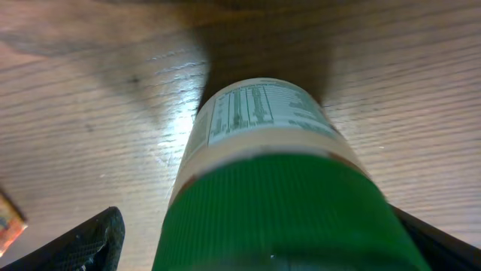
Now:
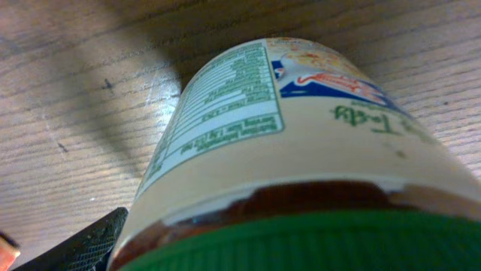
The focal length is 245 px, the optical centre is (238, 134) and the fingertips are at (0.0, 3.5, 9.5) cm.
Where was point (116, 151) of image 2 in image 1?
[131, 133]
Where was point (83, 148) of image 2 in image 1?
[105, 129]
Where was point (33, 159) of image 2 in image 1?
[62, 137]
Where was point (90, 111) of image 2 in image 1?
[117, 99]
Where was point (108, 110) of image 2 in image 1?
[131, 99]
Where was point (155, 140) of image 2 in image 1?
[163, 125]
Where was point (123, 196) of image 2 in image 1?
[130, 173]
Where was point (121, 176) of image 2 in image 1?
[131, 155]
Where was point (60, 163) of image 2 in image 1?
[83, 141]
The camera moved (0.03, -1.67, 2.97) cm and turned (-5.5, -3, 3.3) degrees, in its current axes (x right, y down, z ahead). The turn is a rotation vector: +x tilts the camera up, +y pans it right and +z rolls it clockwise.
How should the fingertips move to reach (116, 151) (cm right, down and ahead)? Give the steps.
Same point in image 1: (131, 133)
Lens distortion: small
With the camera's turn undone = (131, 133) rotated by (5.5, 3, -3.3) degrees = (145, 115)
Disparity in y = 115 - 151 = -36 px
Pixels from centre = 115 - 134 = -19 px
Depth = (focal length * move down - pixels from centre * move ahead) / disparity = (245 * (-1.67) - (-19) * 2.97) / (-36) = (-409.15 - (-56.43)) / (-36) = -352.72 / (-36) = 9.8 cm
Right of the camera = (x - centre x) * depth / focal length = (116 - 238) * 9.8 / 245 = -4.9 cm
Down from the camera = (y - centre y) * depth / focal length = (151 - 134) * 9.8 / 245 = 0.7 cm
Offset = (right, down, depth) - fingertips = (-4.9, 0.7, 9.8) - (0.0, 3.5, 9.5) = (-4.9, -2.8, 0.3) cm
Would closing now pinch that exact spot? no
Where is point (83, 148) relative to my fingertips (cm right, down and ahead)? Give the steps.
Same point in image 1: (105, 129)
Lens distortion: small
With the camera's turn undone = (105, 129) rotated by (5.5, 3, -3.3) degrees = (120, 113)
Disparity in x = 120 - 83 = 37 px
Pixels from centre = 120 - 238 = -118 px
Depth = (focal length * move right - pixels from centre * move ahead) / disparity = (245 * 0.03 - (-118) * 2.97) / 37 = (7.35 - (-350.46)) / 37 = 357.81 / 37 = 9.7 cm
Right of the camera = (x - centre x) * depth / focal length = (83 - 238) * 9.7 / 245 = -6.1 cm
Down from the camera = (y - centre y) * depth / focal length = (148 - 134) * 9.7 / 245 = 0.6 cm
Offset = (right, down, depth) - fingertips = (-6.1, 0.6, 9.7) - (0.0, 3.5, 9.5) = (-6.1, -2.9, 0.2) cm
Would closing now pinch that exact spot? no
